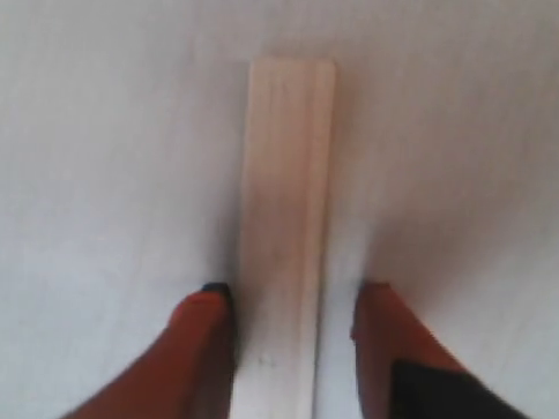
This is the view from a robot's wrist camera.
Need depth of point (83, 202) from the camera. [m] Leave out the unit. 0.126
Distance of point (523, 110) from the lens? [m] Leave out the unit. 0.110
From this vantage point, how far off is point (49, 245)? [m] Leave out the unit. 0.128
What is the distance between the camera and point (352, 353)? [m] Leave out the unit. 0.124
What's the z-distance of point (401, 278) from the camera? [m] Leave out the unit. 0.120
